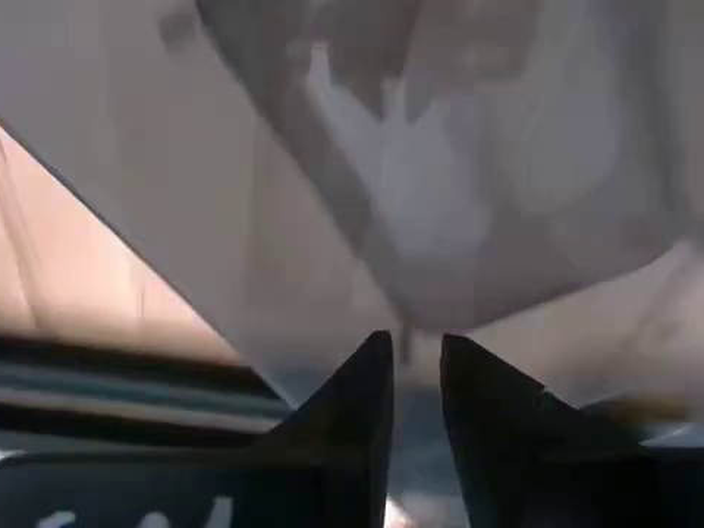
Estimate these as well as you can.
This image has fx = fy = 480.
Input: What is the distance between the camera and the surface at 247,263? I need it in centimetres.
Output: Roughly 16.2 cm
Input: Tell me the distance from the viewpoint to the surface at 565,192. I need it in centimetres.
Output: Roughly 15.0 cm
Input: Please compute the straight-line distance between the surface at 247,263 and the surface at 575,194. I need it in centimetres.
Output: Roughly 11.1 cm
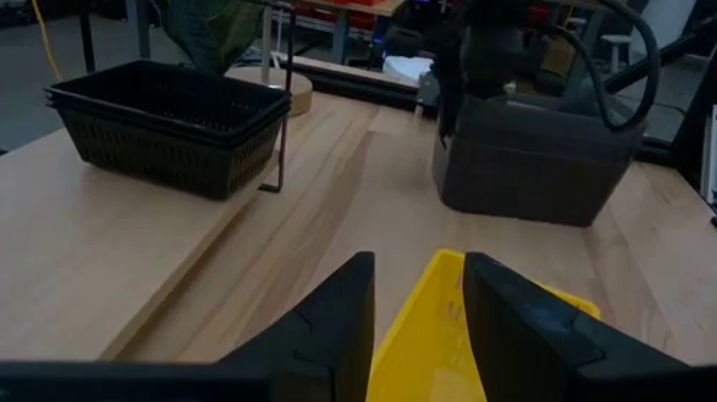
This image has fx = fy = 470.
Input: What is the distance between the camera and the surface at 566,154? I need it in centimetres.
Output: Roughly 47.1 cm
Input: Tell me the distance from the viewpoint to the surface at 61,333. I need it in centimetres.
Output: Roughly 26.9 cm
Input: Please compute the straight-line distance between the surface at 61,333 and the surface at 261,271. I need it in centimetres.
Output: Roughly 14.7 cm
